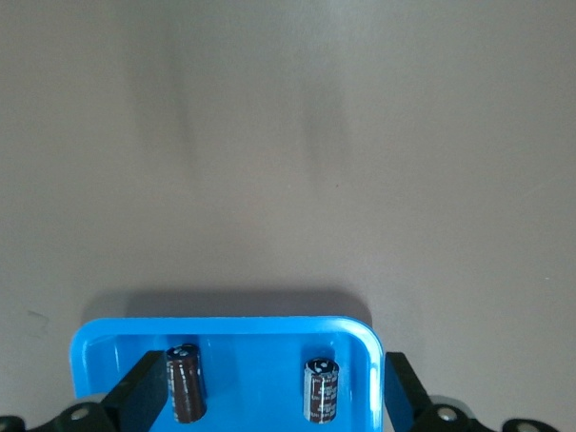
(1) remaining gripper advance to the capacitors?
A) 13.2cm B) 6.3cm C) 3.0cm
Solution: A)
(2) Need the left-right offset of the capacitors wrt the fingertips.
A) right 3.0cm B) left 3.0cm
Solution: A)
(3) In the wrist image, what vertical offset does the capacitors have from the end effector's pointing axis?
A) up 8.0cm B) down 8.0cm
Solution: B)
